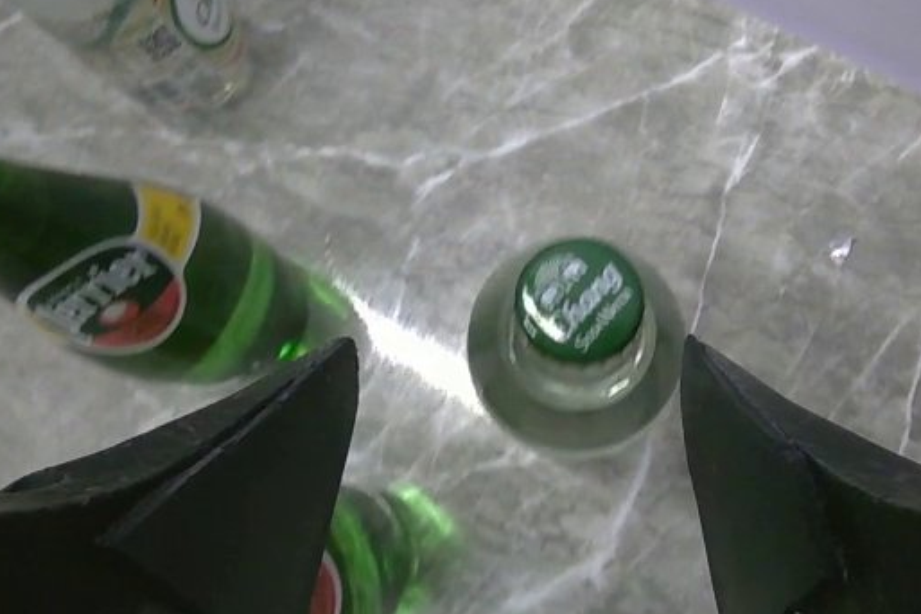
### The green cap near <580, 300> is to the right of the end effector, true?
Yes.

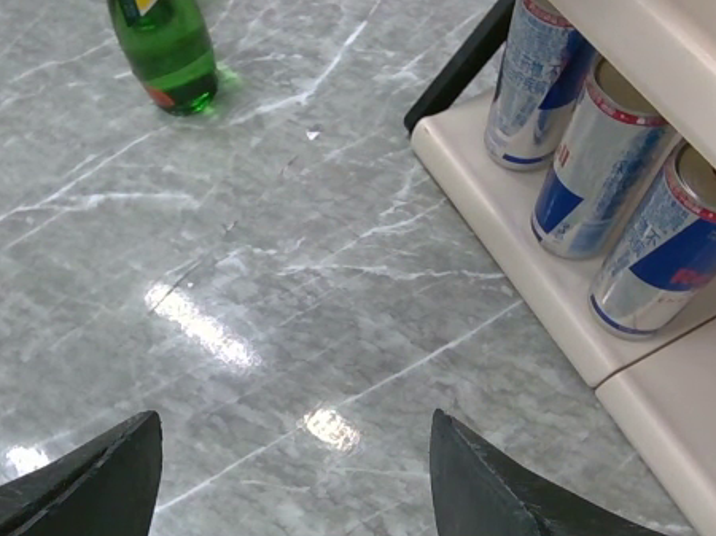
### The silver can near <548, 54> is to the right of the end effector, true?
Yes.

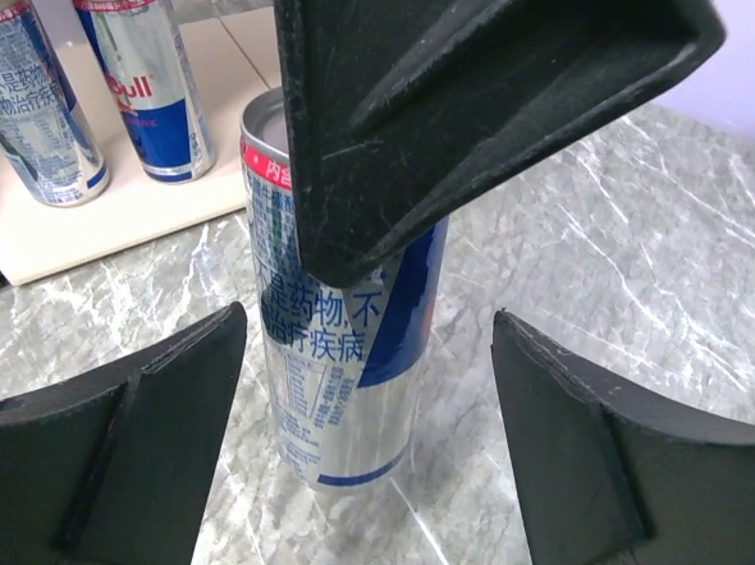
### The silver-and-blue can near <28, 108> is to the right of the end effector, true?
No.

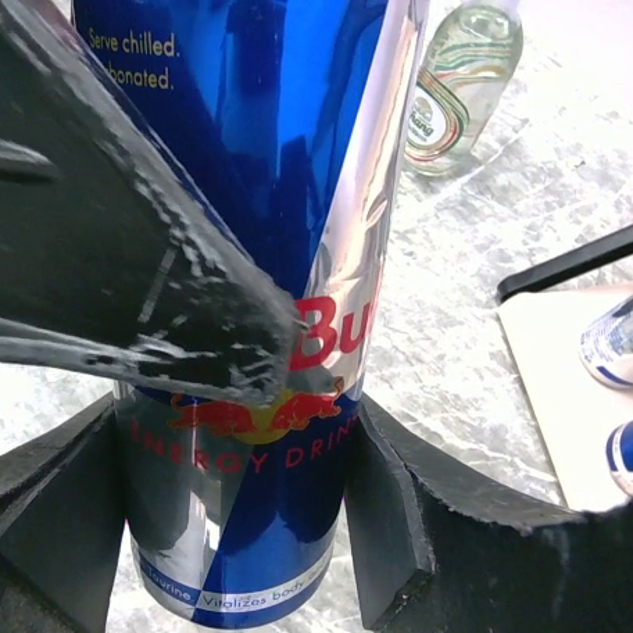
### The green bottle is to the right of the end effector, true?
Yes.

